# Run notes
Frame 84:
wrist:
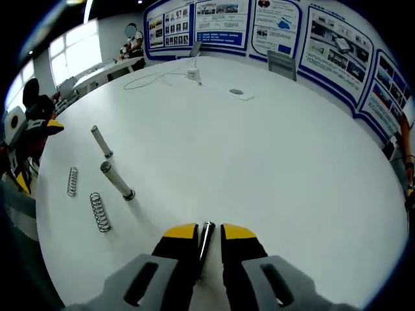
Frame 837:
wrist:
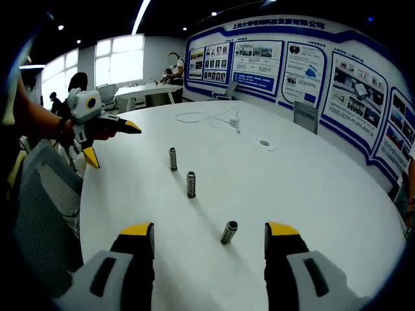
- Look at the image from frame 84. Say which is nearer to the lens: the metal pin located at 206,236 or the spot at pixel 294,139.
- The metal pin located at 206,236.
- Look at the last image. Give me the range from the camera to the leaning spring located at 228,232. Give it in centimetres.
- 16.6 cm.
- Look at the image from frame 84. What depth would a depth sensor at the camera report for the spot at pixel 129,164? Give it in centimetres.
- 17.2 cm.
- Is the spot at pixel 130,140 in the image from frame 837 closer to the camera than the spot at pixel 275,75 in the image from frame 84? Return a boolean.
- True
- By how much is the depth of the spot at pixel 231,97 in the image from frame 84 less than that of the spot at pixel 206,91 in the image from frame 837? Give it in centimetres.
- 308.3 cm.
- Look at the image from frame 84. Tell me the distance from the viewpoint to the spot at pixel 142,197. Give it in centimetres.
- 14.3 cm.
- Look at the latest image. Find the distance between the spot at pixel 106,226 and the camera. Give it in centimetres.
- 17.1 cm.
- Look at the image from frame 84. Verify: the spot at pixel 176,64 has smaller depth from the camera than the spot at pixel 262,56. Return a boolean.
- True
